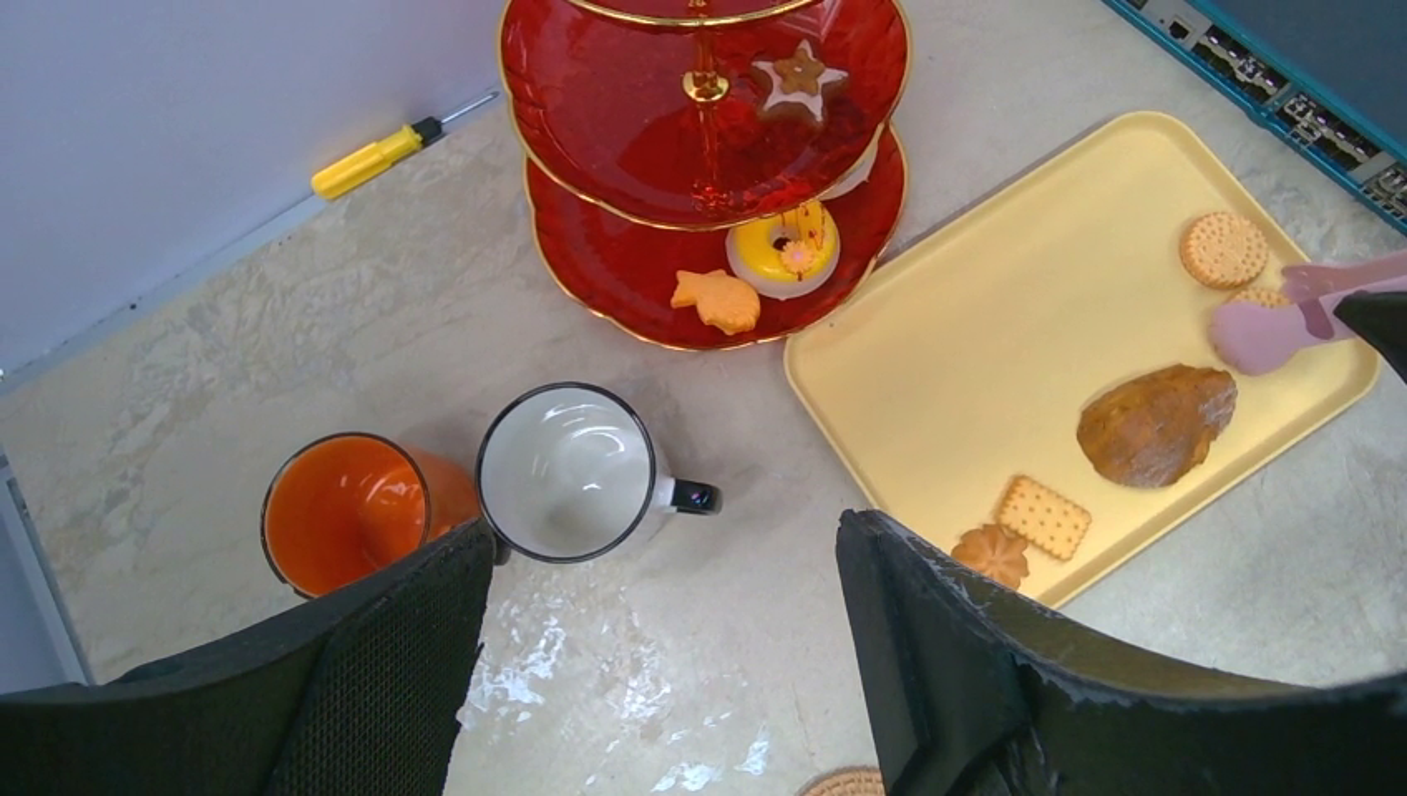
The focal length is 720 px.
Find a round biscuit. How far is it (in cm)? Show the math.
Position in the image: (1223, 249)
Endpoints: (1180, 249), (1268, 249)
Span in pixels = 1268 - 1180 = 88 px
Real span ≈ 5.4 cm
Depth = focal length × real span / span in pixels = 720 × 5.4 / 88 = 44.2 cm
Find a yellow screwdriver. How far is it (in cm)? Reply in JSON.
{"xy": [384, 153], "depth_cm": 49.5}
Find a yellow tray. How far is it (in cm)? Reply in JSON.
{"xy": [1042, 302], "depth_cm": 44.3}
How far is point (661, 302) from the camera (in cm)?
44.2
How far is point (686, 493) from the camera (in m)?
0.350
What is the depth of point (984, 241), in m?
0.453
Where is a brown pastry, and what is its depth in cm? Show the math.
Position in the image: (1155, 422)
Endpoints: (1092, 462), (1237, 389)
Span in pixels = √((1237 - 1092)² + (462 - 389)²) = 162 px
Real span ≈ 9.7 cm
Depth = focal length × real span / span in pixels = 720 × 9.7 / 162 = 43.1 cm
